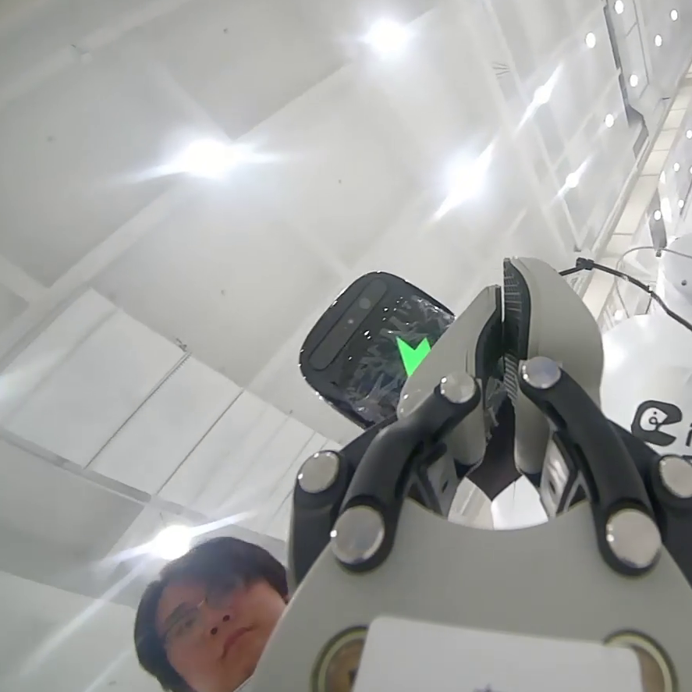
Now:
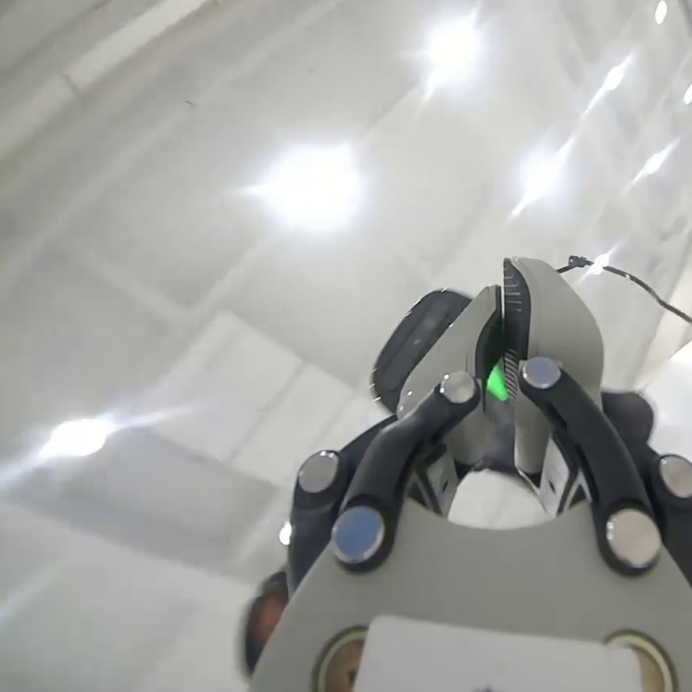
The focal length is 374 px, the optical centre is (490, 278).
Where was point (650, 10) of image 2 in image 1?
[581, 36]
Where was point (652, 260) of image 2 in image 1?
[565, 269]
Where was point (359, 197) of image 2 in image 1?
[271, 177]
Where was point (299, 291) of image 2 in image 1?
[191, 273]
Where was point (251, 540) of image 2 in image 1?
[114, 552]
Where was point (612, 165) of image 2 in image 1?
[532, 177]
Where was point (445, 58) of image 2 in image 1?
[379, 45]
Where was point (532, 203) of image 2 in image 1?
[457, 205]
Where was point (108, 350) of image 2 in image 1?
out of view
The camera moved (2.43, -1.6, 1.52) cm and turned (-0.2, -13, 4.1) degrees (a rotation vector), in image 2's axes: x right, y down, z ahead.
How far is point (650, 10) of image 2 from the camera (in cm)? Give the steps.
Same point in image 1: (581, 36)
Lens distortion: small
Without the rotation = (581, 36) rotated by (0.2, 13, -4.1) degrees = (658, 5)
Shift in x = 658 − 650 = 8 px, too small to triangulate
Depth by eye ≈ 438.6 cm
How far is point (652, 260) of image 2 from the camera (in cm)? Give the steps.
Same point in image 1: (565, 269)
Lens distortion: small
Without the rotation = (565, 269) rotated by (0.2, 13, -4.1) degrees = (658, 258)
Shift in x = 658 − 652 = 6 px, too small to triangulate
Depth by eye ≈ 459.7 cm
